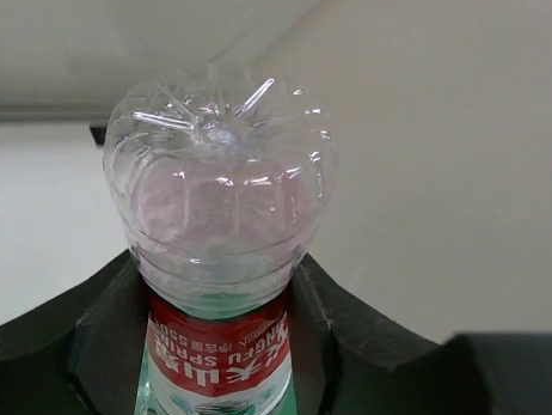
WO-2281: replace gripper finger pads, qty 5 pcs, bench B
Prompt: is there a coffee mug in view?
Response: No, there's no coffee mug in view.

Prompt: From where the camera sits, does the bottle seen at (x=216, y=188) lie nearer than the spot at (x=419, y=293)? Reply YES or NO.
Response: YES

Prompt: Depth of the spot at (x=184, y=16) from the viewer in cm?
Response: 52.9 cm or so.

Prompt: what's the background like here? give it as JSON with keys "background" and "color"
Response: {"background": "plain indoor surfaces", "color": "off-white"}

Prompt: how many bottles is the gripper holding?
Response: The gripper is holding one bottle.

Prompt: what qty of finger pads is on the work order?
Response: 5 pcs

